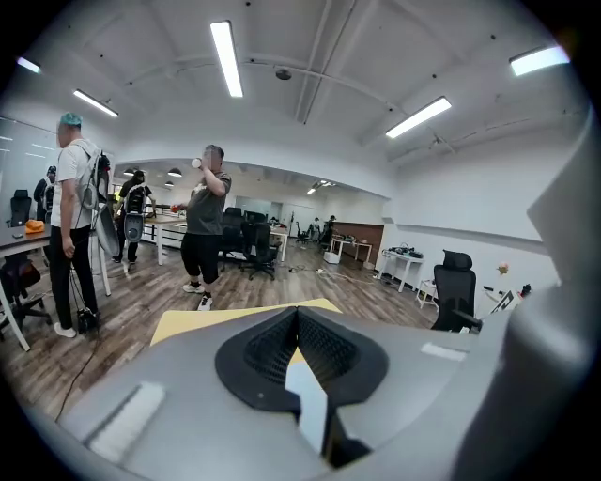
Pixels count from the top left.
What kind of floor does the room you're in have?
The room has a wood-look plank floor in greyish brown.
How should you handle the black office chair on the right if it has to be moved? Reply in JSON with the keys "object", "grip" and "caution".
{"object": "black office chair", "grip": "hold it firmly by the backrest or an armrest", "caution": "push it slowly rather than lifting it, and keep clear of people and cables"}
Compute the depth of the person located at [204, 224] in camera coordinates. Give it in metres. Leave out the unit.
1.1
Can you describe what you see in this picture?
Beyond the dark jaws of my gripper, I see a bright open office with several people standing about, some wearing backpack-like gear, among desks and black office chairs.
